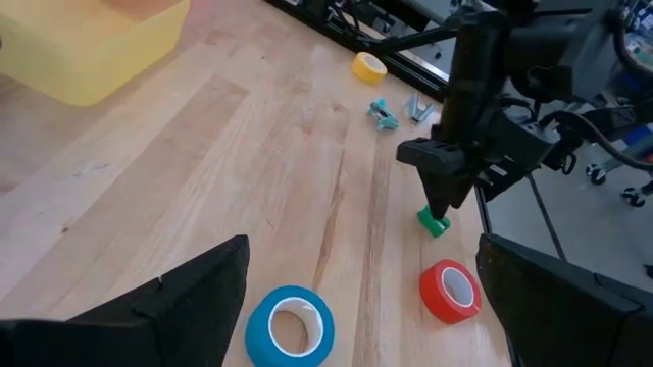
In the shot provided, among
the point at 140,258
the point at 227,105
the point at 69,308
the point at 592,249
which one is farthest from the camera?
the point at 592,249

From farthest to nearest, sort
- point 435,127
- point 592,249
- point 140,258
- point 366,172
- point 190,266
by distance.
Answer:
point 592,249 → point 366,172 → point 435,127 → point 140,258 → point 190,266

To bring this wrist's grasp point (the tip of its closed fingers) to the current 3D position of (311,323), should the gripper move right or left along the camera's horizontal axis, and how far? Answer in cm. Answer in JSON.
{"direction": "left", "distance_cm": 2.4}

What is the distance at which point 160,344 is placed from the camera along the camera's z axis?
61 mm

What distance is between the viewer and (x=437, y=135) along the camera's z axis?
0.349m

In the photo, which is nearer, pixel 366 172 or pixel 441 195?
pixel 441 195

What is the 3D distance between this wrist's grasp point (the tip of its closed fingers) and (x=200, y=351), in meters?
0.056

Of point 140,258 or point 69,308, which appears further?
point 140,258

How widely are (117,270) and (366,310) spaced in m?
0.202

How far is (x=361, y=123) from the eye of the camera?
0.494m

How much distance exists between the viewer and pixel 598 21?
0.759ft

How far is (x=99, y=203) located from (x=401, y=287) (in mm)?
278

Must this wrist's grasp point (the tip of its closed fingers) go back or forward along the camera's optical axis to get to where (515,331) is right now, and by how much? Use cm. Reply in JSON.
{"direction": "back", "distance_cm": 2.3}

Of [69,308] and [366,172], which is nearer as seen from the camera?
[69,308]

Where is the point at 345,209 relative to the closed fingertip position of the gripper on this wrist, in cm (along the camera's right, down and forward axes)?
(0.8, 0.5, 25.8)

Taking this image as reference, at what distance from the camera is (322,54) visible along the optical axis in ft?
1.894

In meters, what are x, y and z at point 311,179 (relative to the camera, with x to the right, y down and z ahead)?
(-0.020, -0.008, 0.372)

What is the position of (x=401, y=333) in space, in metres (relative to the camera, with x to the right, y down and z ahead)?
(0.066, 0.134, 0.301)

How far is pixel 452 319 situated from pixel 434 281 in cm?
4.0

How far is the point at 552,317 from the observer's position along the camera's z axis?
0.240 ft

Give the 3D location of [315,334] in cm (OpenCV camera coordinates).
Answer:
(-1.0, 11.1, 24.7)

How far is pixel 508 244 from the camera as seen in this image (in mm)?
92

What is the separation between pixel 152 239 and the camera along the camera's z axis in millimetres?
252

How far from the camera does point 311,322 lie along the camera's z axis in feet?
0.830

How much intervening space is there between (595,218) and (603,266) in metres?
0.714

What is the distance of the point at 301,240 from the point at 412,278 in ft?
0.422

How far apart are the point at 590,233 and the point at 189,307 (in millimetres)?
3629
